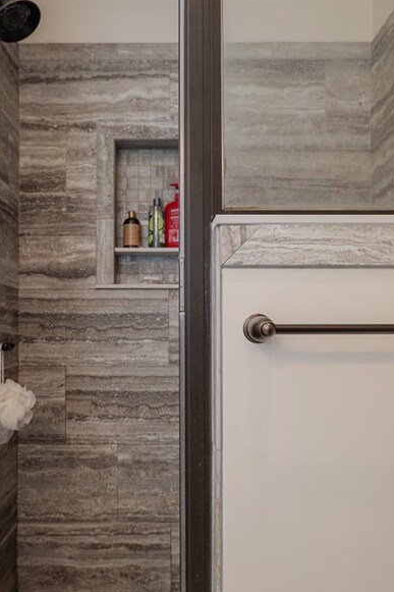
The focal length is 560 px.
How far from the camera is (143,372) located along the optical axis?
7.39 feet

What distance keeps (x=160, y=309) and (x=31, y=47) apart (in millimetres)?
1164

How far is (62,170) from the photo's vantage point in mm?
2243

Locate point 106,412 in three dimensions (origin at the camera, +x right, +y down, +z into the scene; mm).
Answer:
(-366, 469, 2231)

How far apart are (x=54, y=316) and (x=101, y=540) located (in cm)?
91

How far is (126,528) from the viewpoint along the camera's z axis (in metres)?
2.20

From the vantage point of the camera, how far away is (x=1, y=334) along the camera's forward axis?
200 cm

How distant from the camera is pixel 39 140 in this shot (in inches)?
88.3

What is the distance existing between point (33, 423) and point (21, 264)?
641 mm

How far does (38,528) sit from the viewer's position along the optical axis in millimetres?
2178

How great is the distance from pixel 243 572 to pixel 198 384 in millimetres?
307

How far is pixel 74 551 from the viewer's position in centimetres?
218

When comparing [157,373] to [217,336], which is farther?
[157,373]

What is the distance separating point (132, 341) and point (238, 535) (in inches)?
55.4

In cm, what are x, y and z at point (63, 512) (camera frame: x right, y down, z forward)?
(-53, 86, 219)

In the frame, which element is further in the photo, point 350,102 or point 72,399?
point 72,399

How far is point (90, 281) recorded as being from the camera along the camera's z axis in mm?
2235

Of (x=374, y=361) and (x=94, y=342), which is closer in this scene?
(x=374, y=361)

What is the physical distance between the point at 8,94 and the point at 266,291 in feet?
5.34

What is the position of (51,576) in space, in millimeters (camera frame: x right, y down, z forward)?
(-578, 1113, 2160)

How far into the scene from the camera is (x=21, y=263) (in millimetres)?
2227
